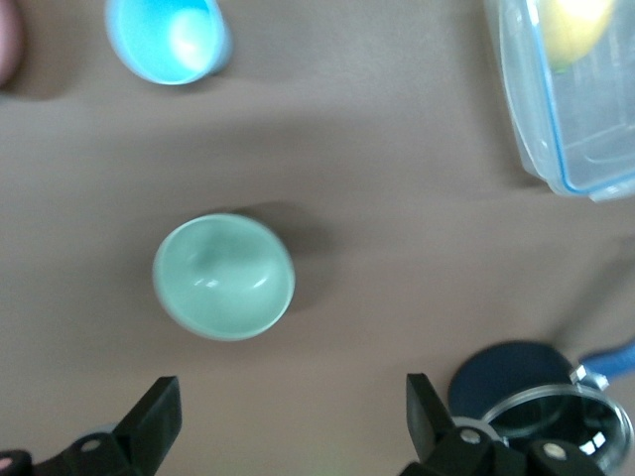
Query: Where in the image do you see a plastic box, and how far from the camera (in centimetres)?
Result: (567,99), 34.6 centimeters
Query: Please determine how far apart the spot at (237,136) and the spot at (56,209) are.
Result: 21.5 centimeters.
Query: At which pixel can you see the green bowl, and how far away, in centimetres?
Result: (224,275), 41.9 centimeters
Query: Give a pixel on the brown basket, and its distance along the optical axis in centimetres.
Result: Not in the image.
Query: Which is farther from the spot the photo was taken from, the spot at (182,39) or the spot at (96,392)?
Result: The spot at (96,392).
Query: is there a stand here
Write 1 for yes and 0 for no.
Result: 0
